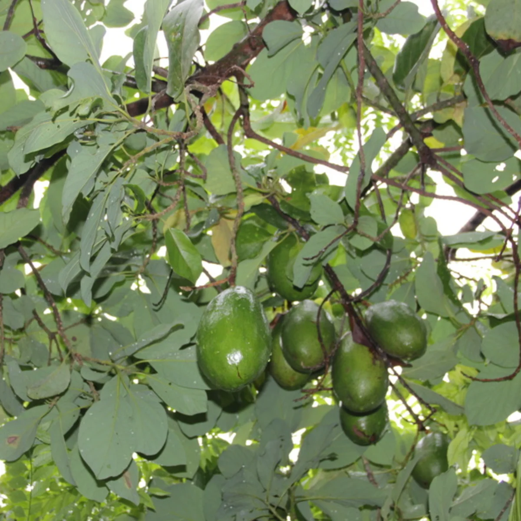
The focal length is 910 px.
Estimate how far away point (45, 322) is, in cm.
159.7
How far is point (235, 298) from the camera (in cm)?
118.5
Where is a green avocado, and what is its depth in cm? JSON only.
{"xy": [233, 339], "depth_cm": 115.6}
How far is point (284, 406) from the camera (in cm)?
162.8
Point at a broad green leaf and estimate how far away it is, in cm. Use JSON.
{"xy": [108, 432], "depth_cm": 125.7}
